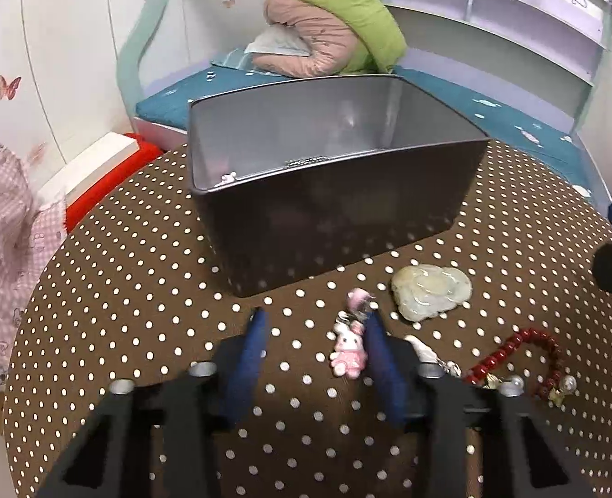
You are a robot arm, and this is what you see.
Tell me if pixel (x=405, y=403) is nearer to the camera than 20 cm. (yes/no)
Yes
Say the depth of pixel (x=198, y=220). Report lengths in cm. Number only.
17.0
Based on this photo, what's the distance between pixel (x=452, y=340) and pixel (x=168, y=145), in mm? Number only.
1187
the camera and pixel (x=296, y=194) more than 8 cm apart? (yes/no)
Yes
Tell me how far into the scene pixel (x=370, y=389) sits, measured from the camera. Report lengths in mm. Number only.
108
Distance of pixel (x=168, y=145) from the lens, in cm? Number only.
100.0
